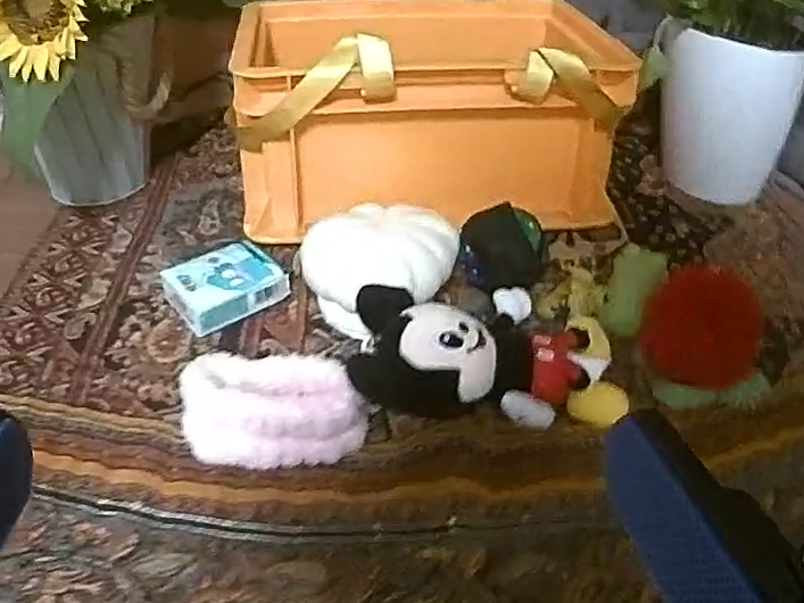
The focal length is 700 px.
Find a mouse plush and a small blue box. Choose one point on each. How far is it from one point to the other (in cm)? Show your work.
Mouse plush: pixel (457, 352), depth ~ 35.2 cm
Small blue box: pixel (226, 283), depth ~ 45.3 cm
Offset across the image ~ 13.4 cm
Depth offset = 45.3 - 35.2 = 10.1 cm
Total distance = sqrt(offset across the image**2 + depth offset**2) = sqrt(13.4**2 + 10.1**2) = 16.8 cm
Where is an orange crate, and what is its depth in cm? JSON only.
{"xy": [423, 148], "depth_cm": 49.8}
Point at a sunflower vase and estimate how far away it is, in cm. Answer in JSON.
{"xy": [88, 135], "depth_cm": 55.4}
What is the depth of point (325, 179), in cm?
51.1
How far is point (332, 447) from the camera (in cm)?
35.0
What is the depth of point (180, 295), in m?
0.45
